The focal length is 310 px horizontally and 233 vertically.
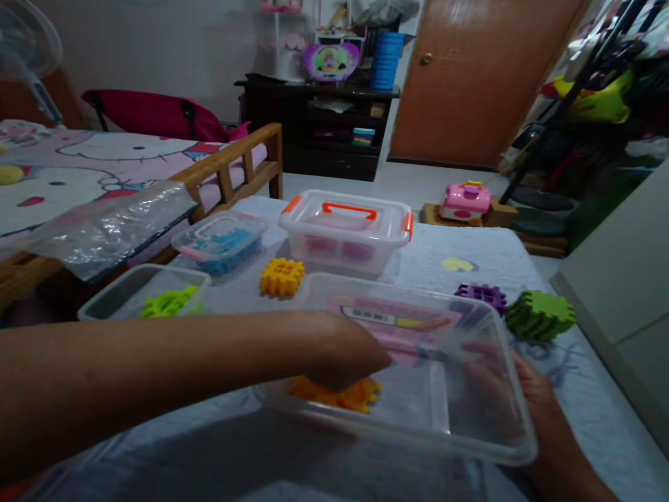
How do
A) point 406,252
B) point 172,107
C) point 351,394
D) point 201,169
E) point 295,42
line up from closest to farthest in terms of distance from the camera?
1. point 351,394
2. point 406,252
3. point 201,169
4. point 172,107
5. point 295,42

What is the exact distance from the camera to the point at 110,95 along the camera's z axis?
1.125m

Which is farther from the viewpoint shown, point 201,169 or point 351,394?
point 201,169

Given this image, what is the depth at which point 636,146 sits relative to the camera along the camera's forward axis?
1177mm

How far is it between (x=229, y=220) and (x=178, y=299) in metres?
0.196

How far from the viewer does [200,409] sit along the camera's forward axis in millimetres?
335

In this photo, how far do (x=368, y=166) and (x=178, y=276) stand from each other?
5.807 ft

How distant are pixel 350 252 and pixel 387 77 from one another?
5.698ft

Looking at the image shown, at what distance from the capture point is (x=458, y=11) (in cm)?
158.3

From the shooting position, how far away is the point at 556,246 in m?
1.454

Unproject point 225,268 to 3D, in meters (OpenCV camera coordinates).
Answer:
(-0.168, 0.032, 0.483)

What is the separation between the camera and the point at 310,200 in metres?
0.515

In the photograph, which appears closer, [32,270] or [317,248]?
[32,270]

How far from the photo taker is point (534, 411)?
0.981 feet

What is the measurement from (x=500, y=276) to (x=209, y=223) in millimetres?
490

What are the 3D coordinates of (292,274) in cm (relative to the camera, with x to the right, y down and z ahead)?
(-5.9, 4.0, 43.5)

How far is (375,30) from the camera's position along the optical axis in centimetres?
149.2

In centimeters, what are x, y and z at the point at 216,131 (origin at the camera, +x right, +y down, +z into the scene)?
(-49.2, -66.2, 120.9)

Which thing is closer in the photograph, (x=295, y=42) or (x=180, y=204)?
(x=180, y=204)

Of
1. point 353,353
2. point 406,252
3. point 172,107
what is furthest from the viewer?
point 172,107

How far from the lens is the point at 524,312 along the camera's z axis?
0.417 metres

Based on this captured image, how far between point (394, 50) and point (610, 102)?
3.461ft

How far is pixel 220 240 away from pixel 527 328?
44.8 centimetres
